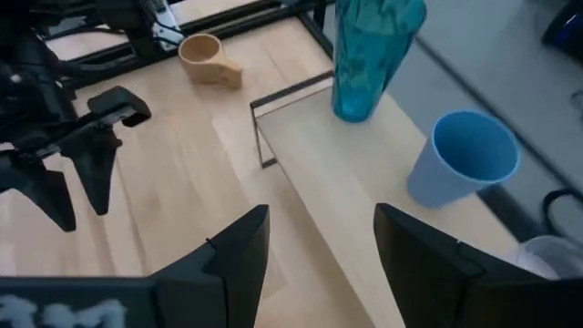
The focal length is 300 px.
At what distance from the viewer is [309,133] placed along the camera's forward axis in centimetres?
40.6

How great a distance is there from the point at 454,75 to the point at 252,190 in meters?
1.822

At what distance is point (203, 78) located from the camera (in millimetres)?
619

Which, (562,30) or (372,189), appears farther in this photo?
(562,30)

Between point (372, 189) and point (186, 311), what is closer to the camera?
point (186, 311)

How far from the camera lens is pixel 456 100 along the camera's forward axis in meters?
1.749

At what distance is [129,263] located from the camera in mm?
465

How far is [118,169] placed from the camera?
1.775 feet

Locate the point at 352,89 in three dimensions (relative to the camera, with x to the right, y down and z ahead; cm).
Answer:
(7.2, -9.2, 35.9)

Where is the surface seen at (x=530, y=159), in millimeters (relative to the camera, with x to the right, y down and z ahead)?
(1266, -28, 1551)

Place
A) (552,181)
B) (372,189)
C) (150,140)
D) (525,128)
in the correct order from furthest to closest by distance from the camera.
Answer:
1. (525,128)
2. (552,181)
3. (150,140)
4. (372,189)

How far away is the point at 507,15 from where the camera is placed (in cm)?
211.0

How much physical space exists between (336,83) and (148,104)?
0.428 metres

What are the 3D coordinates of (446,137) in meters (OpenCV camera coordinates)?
(0.173, -0.032, 0.329)

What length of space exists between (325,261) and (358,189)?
6.40 inches

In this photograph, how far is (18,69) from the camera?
0.255 meters

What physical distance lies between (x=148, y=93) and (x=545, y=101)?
214.5 centimetres

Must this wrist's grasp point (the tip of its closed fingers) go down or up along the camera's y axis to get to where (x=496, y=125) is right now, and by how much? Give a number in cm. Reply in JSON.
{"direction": "up", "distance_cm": 5.8}

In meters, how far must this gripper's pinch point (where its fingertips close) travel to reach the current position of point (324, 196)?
0.257

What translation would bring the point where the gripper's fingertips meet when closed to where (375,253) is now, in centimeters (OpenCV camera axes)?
(8.3, 8.1, 22.2)

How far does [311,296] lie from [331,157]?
0.218 meters

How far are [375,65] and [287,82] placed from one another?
0.350m

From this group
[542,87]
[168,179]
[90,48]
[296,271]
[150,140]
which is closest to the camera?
[296,271]

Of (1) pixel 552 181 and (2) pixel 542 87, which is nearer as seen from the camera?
(1) pixel 552 181

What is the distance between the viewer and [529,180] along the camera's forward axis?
58.57 inches

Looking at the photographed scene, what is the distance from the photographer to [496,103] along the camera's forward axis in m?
1.738

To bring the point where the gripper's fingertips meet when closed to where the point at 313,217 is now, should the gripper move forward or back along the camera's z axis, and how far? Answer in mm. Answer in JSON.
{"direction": "forward", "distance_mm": 242}
